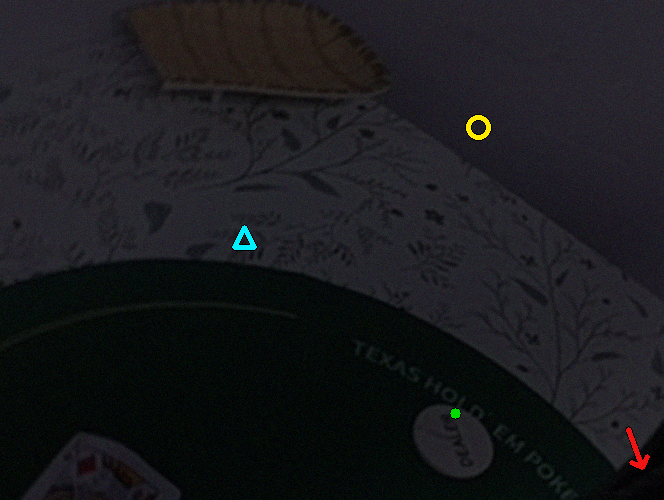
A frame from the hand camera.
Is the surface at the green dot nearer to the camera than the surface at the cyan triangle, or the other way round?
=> surface at the green dot
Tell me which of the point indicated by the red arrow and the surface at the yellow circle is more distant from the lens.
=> surface at the yellow circle
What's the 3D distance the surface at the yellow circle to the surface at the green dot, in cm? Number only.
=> 36.2
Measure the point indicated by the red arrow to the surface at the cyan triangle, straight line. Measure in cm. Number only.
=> 37.2
